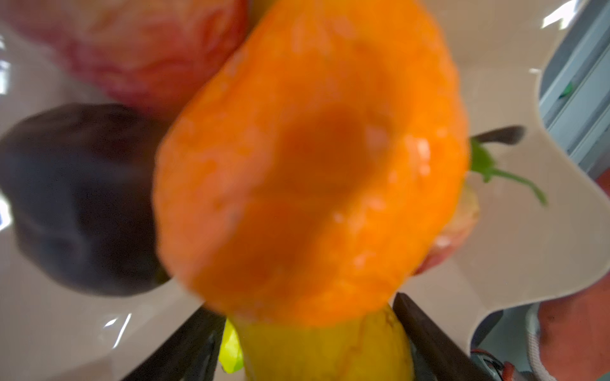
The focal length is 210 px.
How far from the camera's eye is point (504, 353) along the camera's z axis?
0.17 metres

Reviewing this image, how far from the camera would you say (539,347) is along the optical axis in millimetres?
161

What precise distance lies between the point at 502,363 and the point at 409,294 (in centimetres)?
13.3

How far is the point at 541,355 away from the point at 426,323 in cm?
17.8

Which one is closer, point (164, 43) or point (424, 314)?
point (164, 43)

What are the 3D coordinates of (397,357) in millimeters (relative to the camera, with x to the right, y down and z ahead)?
(28, 49, 65)

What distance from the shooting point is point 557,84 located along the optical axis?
4.56 inches

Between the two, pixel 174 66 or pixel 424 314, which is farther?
pixel 424 314

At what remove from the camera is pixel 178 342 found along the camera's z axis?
2.60 inches

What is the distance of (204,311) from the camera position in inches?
3.22

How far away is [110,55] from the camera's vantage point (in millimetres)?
50

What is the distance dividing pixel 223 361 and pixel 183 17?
127 millimetres

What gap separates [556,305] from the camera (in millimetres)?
152

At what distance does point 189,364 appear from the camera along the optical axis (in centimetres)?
7.0

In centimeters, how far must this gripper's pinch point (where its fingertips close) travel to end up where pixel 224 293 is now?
6.2

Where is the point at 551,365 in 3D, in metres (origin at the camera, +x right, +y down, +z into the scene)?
(0.182, 0.125, 0.159)

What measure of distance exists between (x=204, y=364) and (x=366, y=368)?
6.2cm

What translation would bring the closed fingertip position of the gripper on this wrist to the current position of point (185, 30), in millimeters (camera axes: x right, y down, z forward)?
(-28, -84, -46)

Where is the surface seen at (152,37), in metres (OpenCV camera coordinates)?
(-0.035, -0.031, 0.048)

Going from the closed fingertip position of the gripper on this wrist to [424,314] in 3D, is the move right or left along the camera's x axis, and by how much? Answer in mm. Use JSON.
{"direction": "right", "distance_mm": 43}

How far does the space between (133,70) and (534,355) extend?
284 mm

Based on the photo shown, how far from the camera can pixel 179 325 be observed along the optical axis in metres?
0.13

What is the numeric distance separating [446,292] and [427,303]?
0.037ft
